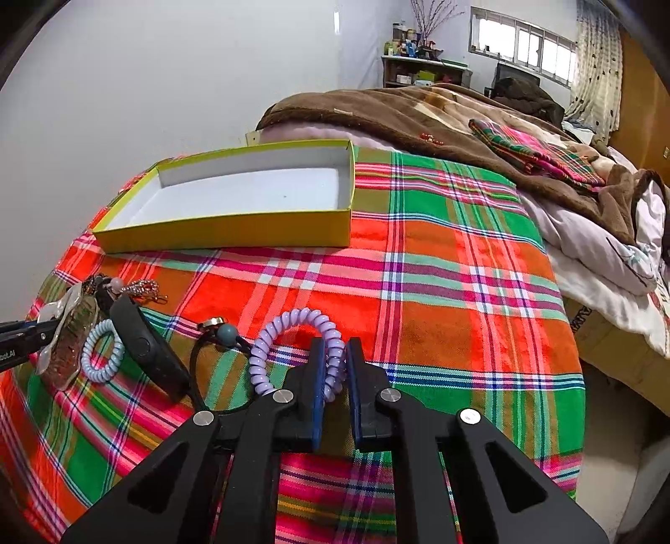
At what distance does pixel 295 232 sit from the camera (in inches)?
7.23

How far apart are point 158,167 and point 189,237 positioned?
204 mm

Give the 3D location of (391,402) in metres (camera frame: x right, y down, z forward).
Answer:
(0.018, 0.037, 0.071)

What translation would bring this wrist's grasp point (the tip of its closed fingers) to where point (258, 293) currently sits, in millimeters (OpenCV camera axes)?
(-51, -28, 38)

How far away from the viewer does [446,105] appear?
0.620 m

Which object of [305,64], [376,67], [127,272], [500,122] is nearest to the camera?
[127,272]

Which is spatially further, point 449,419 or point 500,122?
point 500,122

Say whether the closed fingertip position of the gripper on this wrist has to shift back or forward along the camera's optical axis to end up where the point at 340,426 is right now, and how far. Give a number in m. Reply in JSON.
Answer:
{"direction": "back", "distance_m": 0.018}

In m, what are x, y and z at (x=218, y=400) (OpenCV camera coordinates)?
(-0.062, 0.065, 0.119)

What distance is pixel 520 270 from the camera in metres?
0.168

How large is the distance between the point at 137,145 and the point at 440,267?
41.84 inches

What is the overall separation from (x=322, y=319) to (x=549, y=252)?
0.447 meters

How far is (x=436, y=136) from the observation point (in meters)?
0.467

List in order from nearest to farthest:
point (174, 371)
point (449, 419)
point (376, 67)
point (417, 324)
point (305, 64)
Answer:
1. point (449, 419)
2. point (174, 371)
3. point (417, 324)
4. point (305, 64)
5. point (376, 67)

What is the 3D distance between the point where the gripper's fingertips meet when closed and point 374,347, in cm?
2.3

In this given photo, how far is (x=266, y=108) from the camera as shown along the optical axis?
1.073m

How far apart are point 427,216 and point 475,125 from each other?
571mm

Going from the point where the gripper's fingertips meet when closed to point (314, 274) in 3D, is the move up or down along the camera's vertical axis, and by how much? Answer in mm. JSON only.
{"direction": "up", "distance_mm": 41}

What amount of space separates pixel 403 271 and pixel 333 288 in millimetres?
50

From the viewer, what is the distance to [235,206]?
23.8 centimetres

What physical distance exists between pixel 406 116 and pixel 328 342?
56.7 cm

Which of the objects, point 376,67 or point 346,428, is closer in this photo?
point 346,428

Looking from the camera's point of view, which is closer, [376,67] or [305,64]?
[305,64]

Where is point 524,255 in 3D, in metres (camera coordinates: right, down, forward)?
(0.168, -0.023, 0.178)

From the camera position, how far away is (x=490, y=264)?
0.568 feet

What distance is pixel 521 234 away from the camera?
7.77 inches

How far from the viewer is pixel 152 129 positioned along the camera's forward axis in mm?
670
